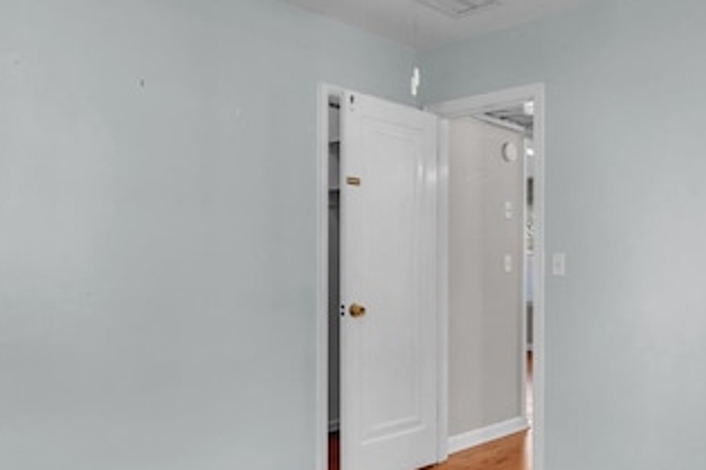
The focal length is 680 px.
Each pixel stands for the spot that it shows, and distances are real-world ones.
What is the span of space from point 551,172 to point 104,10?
221cm

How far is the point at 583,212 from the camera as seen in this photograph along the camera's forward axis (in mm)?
3440

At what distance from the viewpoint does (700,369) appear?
9.54 ft

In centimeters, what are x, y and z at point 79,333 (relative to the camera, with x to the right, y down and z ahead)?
(-109, 42, 301)

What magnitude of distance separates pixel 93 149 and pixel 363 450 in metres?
1.99

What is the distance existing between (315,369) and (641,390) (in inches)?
68.1

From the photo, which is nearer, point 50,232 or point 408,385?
point 50,232

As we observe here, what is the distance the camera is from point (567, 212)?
11.5 feet

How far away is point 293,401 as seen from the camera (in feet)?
12.0

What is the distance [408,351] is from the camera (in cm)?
399

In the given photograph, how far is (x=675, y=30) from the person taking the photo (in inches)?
123

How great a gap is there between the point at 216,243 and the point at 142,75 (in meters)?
0.81

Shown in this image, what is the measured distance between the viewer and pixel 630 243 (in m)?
3.23

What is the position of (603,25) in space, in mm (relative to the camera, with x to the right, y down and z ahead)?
(1291, -1070, 3408)

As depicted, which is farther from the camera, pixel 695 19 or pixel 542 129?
pixel 542 129

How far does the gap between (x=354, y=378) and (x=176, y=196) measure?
1.30 metres

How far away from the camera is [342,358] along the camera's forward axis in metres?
3.72

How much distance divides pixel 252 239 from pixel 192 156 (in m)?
0.49

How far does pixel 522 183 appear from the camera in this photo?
500cm

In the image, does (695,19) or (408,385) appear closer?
(695,19)

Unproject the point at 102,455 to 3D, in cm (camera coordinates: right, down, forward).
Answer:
(-103, 94, 303)
